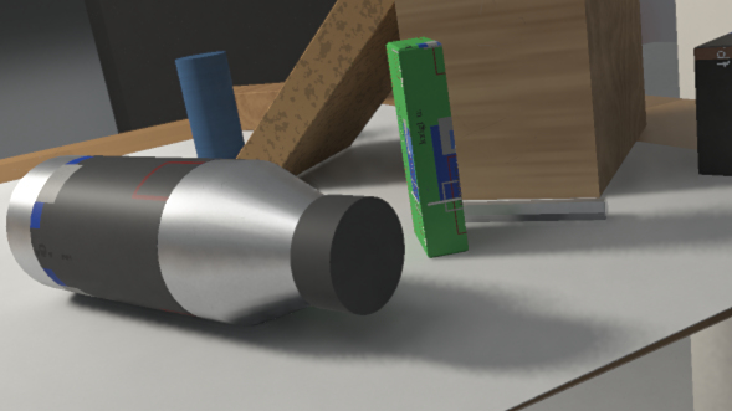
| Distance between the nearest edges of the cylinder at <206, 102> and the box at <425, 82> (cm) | 21.0 |
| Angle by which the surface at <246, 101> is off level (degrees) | 90 |
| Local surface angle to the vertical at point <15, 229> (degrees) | 14 |
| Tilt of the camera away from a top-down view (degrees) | 74 |
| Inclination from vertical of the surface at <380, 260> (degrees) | 0 |
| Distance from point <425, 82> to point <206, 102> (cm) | 24.1 |
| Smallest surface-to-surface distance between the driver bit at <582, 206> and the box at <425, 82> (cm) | 0.4 |
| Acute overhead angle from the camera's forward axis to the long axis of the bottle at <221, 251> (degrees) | 49 |
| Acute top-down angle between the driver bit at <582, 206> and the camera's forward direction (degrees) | 63 |
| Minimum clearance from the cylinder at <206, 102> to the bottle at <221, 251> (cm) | 16.7 |
